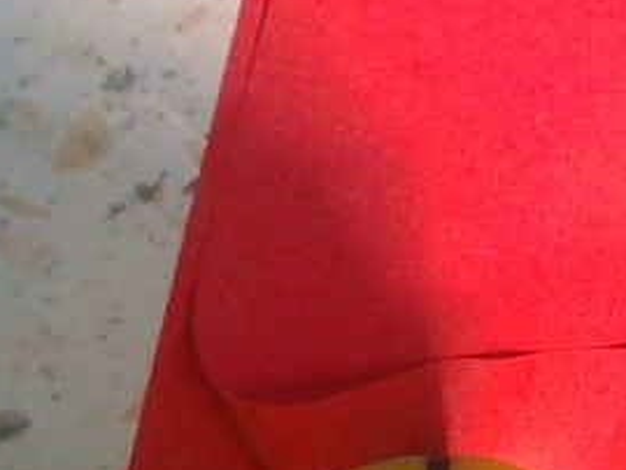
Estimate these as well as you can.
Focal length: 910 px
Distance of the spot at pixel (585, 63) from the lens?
8.8 cm

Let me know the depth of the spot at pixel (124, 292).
6.8 cm

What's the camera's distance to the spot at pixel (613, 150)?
9.5 cm

